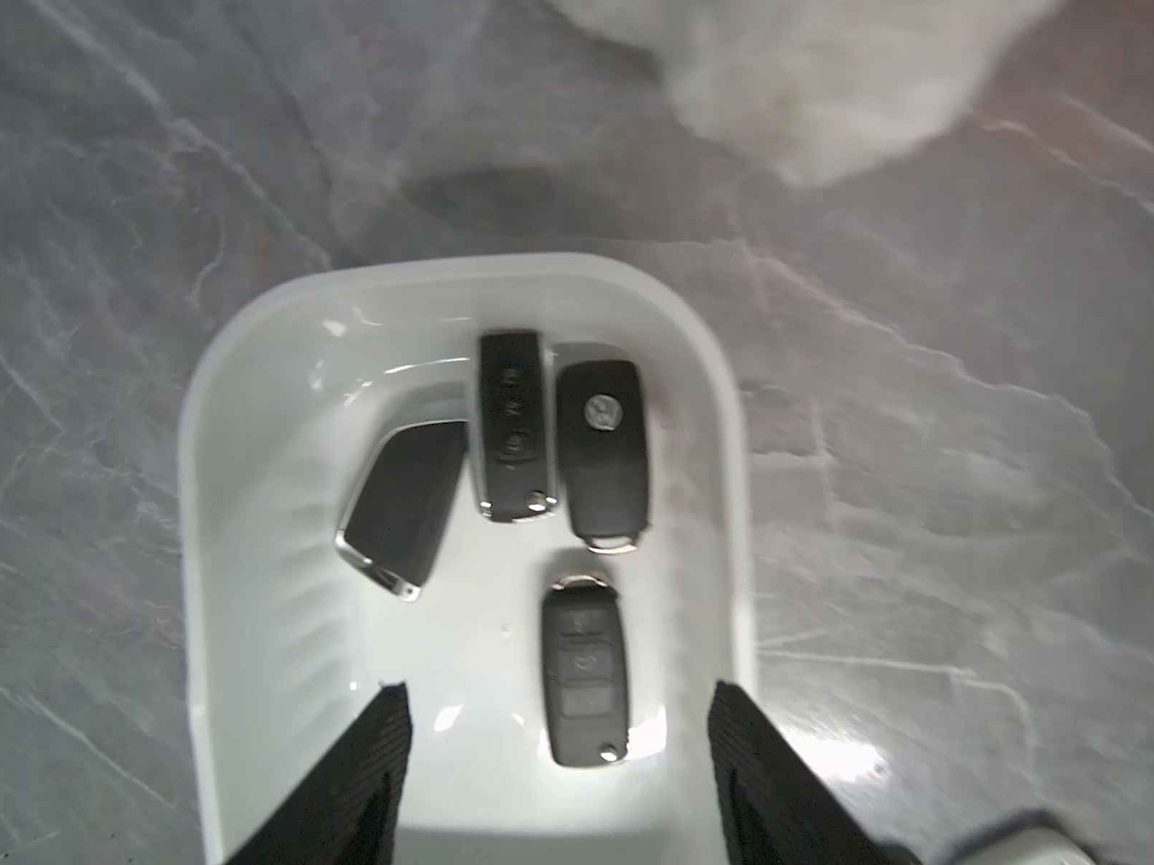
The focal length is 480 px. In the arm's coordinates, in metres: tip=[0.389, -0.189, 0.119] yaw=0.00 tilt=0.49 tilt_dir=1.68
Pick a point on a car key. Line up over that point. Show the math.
Car key: pixel (585, 646)
Spot straight below the gripper: (584, 574)
Gap right in the picture: about 0.000 m
Gap up in the picture: about -0.023 m
Picture right, in the arm's axes = (cos(yaw), sin(yaw)) = (cos(0.00), sin(0.00)) = (1.000, 0.000)
Picture up, in the arm's axes = (-sin(yaw), cos(yaw)) = (0.000, 1.000)
Move = gap right * picture right + gap up * picture up = 0.000 * (1.000, 0.000) + (-0.023) * (0.000, 1.000) = (0.000, -0.023) m
Goal = tip + move = (0.389, -0.189) + (0.000, -0.023) = (0.389, -0.212) m
Length of the move = sqrt(0.000^2 + (-0.023)^2) = 0.023 m
Lined up before the move (within 0.02 m)? 0.023 >= 0.02, so no
